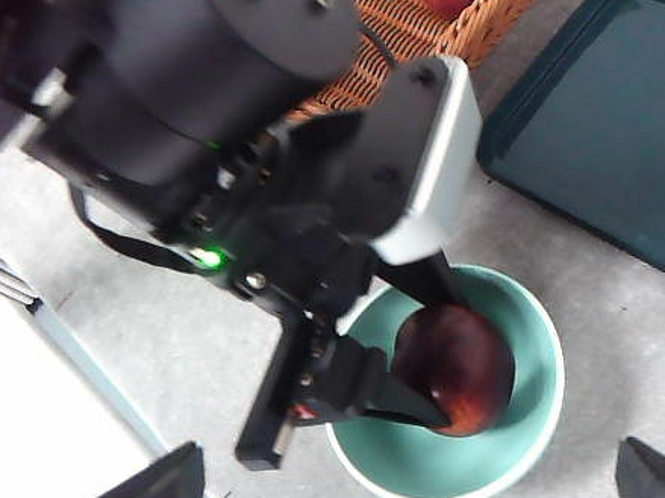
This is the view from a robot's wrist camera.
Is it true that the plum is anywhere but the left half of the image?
yes
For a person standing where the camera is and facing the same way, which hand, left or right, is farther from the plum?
left
